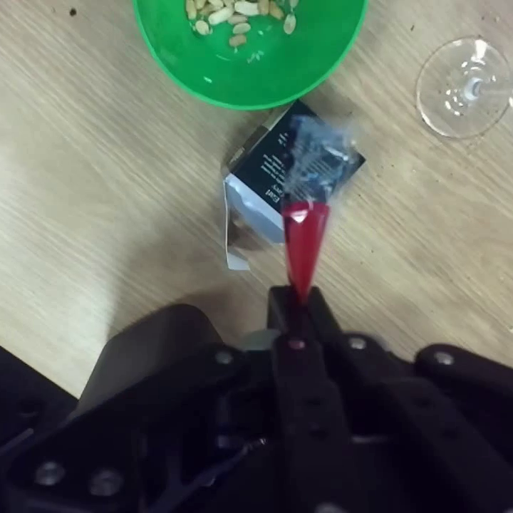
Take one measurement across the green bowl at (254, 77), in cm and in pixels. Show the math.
Real span ≈ 13.3 cm
Edge pixels: (152, 54), (345, 54)
Apparent span = 345 − 152 = 193 px
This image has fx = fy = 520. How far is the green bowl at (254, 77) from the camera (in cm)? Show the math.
Distance = focal length × real span ÷ apparent span = 520 × 13.3 ÷ 193 = 35.8 cm
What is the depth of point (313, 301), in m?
0.15
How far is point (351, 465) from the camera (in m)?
0.08
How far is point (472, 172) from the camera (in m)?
0.45
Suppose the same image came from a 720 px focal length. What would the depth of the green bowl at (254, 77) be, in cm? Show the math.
Distance = focal length × real span ÷ apparent span = 720 × 13.3 ÷ 193 = 49.6 cm
